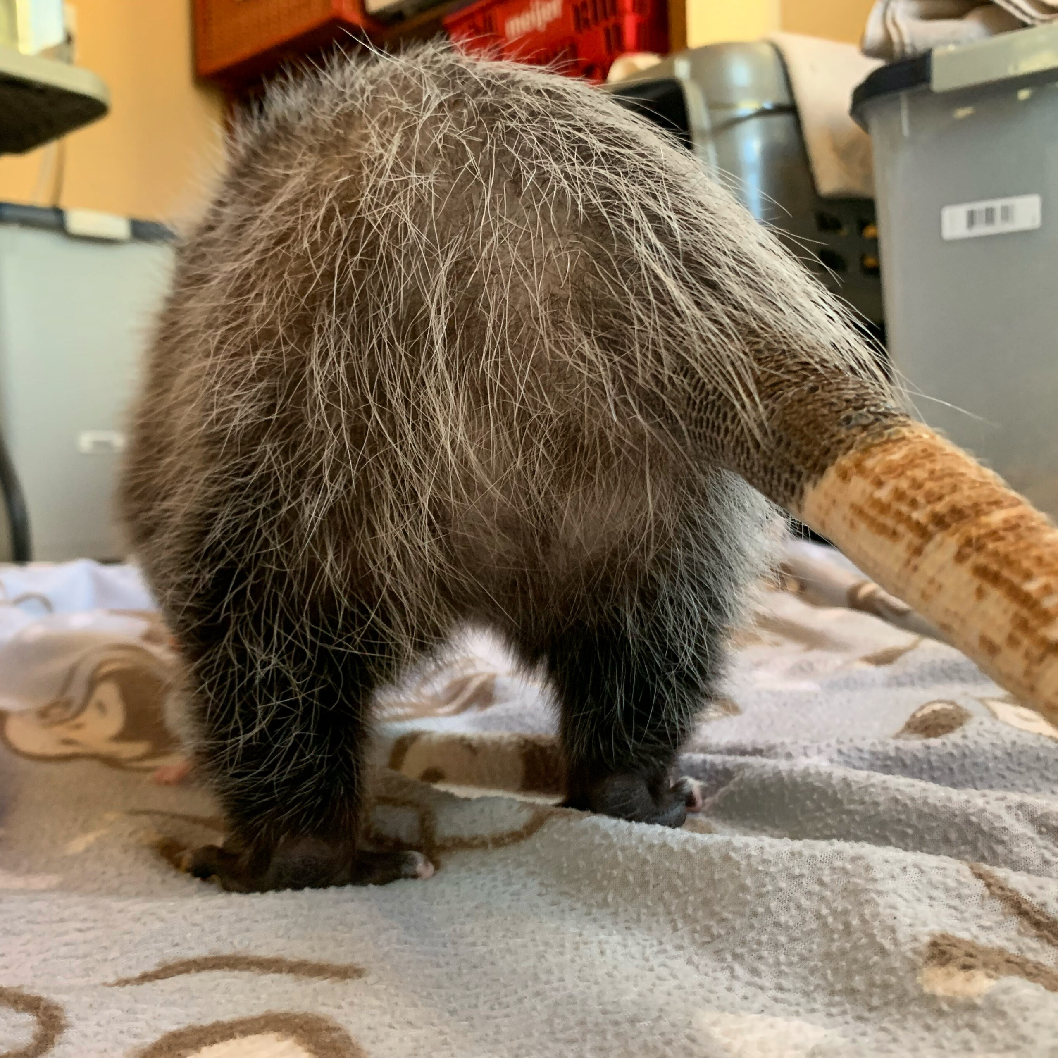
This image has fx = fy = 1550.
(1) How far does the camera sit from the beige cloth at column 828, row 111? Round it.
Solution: Roughly 125cm
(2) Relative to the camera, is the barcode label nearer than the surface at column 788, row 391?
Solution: No
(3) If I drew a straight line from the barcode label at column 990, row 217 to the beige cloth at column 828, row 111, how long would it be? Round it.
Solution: Roughly 24cm
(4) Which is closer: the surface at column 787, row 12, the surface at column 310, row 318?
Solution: The surface at column 310, row 318
